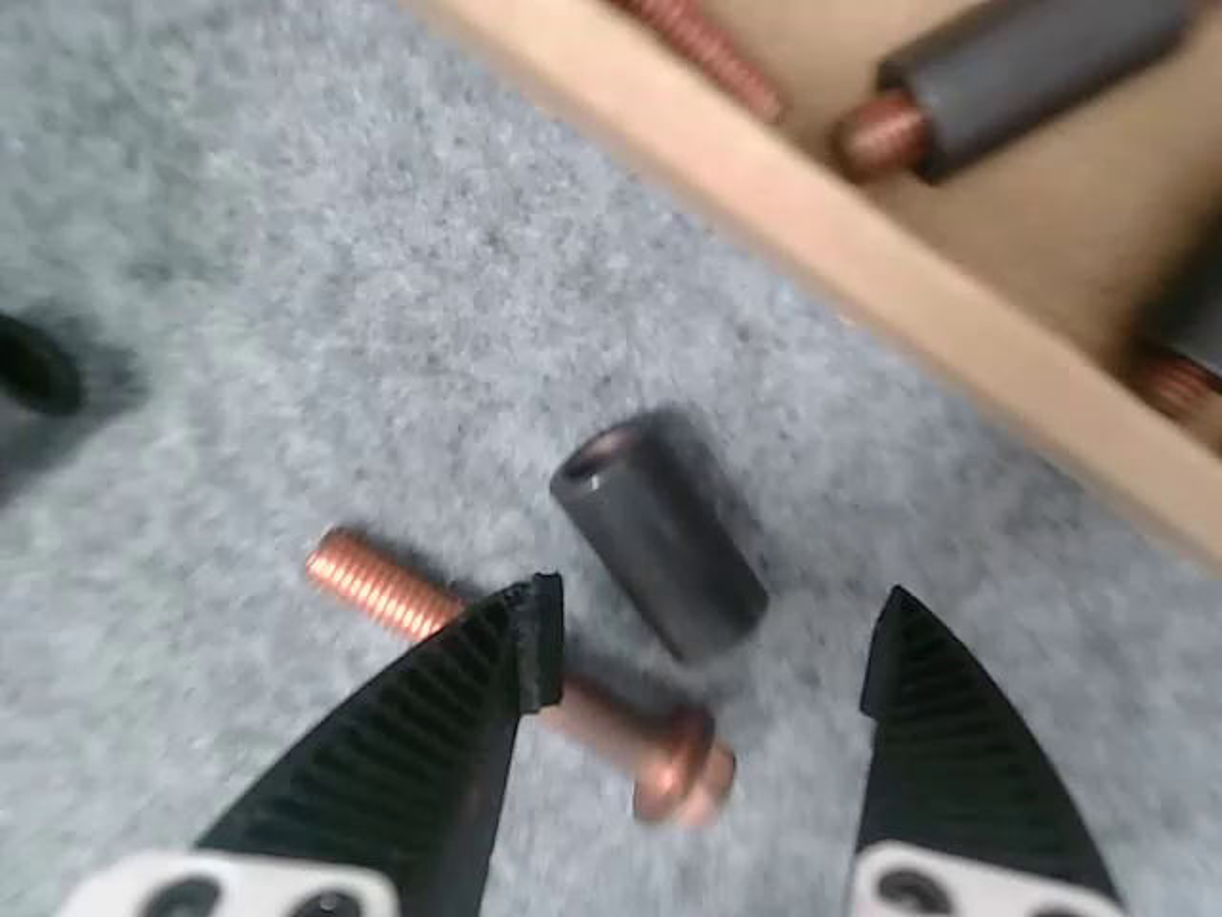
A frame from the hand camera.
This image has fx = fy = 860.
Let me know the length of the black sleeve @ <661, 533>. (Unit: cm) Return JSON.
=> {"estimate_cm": 3.7}
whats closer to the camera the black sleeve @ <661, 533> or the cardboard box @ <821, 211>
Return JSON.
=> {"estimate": "cardboard box"}
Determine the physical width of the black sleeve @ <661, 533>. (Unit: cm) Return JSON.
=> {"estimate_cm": 1.8}
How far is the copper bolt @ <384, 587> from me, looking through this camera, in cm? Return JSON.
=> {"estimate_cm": 13.0}
